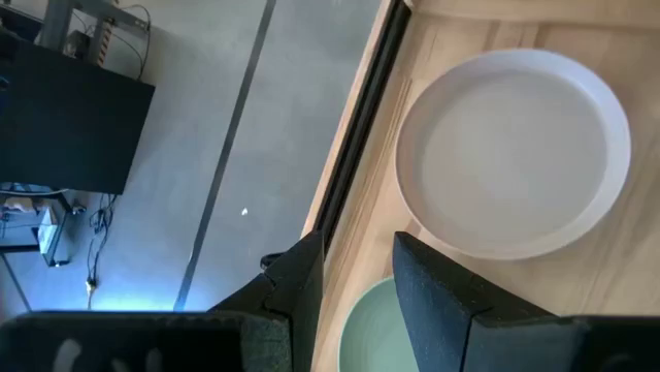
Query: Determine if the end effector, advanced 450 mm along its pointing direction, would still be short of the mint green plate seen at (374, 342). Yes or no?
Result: No
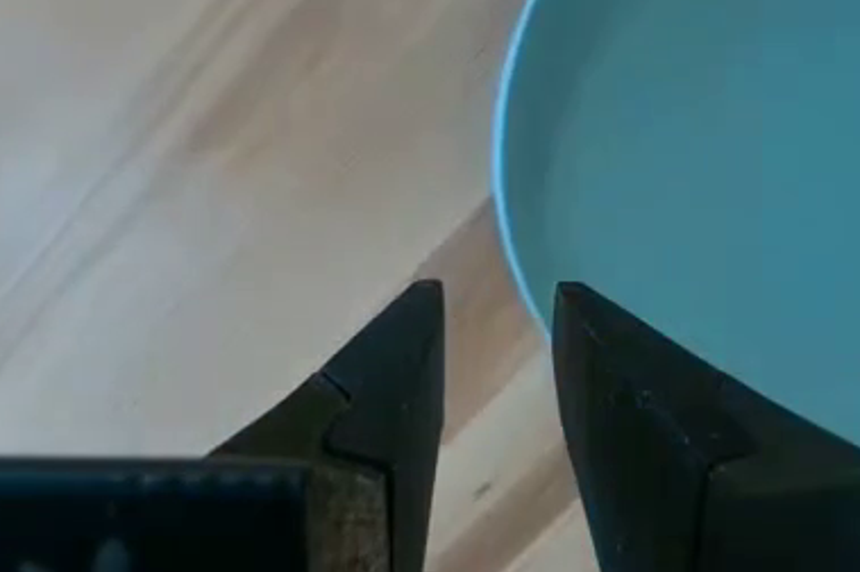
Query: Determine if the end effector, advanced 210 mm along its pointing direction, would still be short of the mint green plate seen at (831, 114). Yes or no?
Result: No
